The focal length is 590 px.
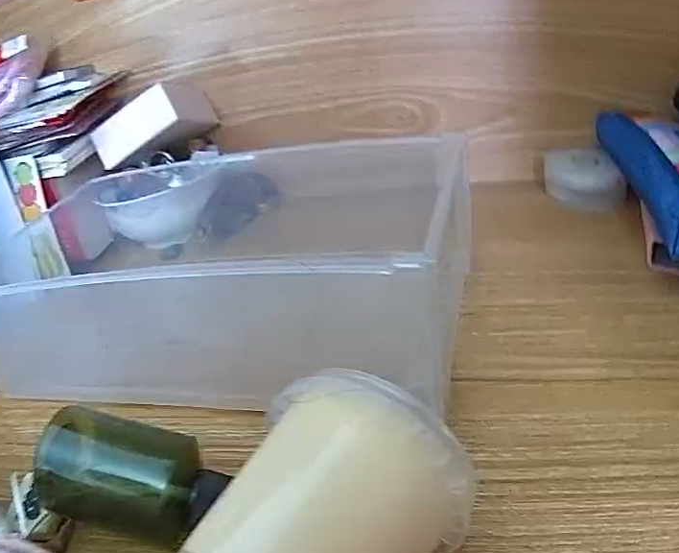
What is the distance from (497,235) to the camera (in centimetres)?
38.3

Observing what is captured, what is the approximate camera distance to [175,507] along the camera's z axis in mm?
180

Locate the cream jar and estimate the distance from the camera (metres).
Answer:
[331,521], 0.130 metres

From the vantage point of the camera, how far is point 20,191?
1.291 feet

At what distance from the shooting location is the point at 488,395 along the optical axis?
0.245m

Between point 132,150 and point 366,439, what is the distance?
13.59 inches

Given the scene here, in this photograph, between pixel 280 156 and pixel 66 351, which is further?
pixel 280 156

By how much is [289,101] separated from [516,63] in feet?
0.583

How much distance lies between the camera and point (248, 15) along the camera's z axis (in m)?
0.434

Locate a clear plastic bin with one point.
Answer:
(245, 310)

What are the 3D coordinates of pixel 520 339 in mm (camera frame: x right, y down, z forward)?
(88, 28, 277)

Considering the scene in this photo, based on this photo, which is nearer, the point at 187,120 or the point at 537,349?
the point at 537,349

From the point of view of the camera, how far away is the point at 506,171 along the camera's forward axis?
462mm

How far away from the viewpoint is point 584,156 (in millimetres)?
420

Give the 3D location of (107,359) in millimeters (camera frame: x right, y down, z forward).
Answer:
(-107, 35, 258)

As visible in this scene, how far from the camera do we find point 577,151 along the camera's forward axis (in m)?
0.433

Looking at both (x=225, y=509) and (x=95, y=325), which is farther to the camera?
(x=95, y=325)

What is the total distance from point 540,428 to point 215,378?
13.8 cm

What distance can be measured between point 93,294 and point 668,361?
260mm
